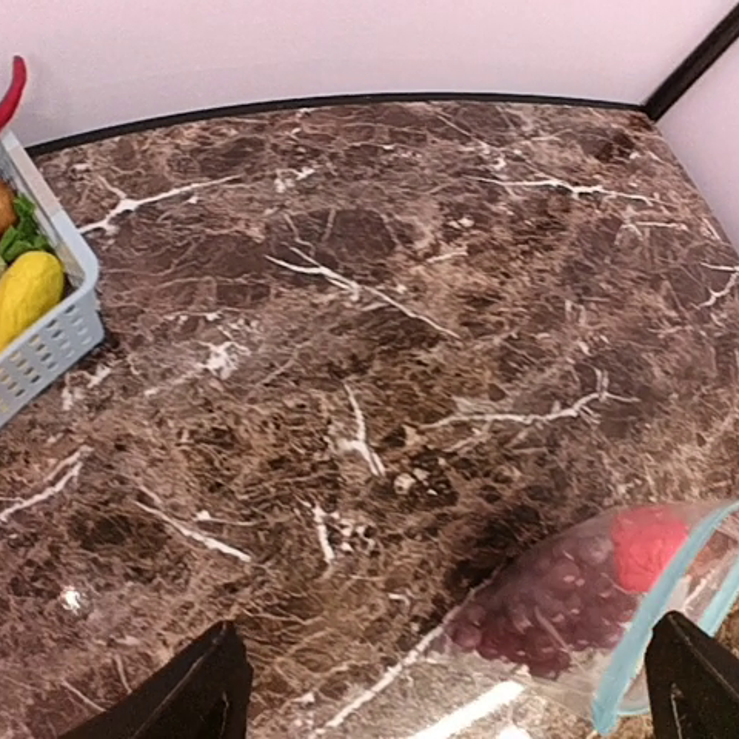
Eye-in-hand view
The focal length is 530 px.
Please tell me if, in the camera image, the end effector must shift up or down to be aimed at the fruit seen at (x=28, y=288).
up
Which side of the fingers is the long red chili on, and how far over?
11.9 in left
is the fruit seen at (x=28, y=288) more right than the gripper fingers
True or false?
false
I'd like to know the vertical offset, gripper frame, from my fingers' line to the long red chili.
6.7 in up
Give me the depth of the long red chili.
9.9 in
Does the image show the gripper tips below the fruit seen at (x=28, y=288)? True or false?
true
